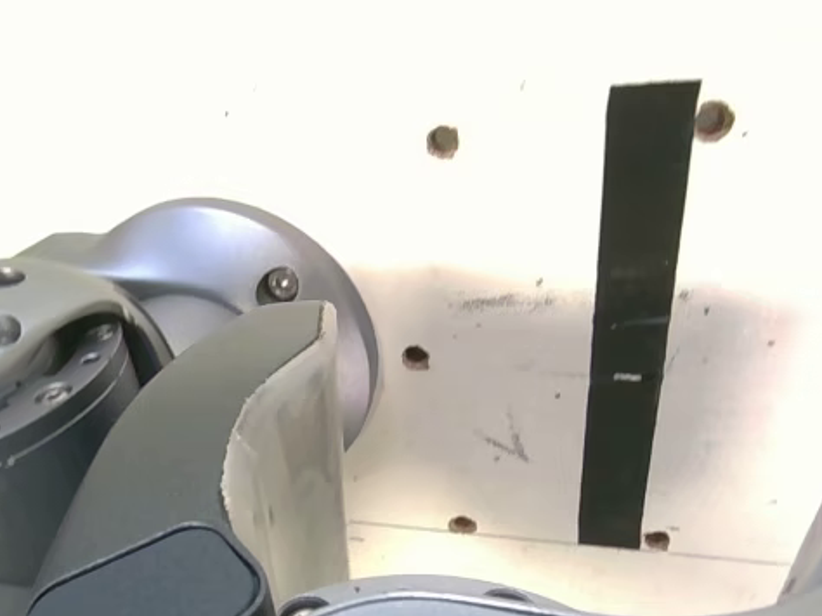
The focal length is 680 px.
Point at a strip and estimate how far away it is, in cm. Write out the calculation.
Location: (640, 302)
Endpoints: (595, 306), (669, 316)
Apparent size = √((669 - 595)² + (316 - 306)²) = 75 px
True size ≈ 2.0 cm
Depth = focal length · true size / apparent size = 680 · 2.0 / 75 = 18.1 cm
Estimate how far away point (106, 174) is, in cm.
21.2
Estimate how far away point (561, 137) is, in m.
0.174
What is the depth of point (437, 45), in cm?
17.0
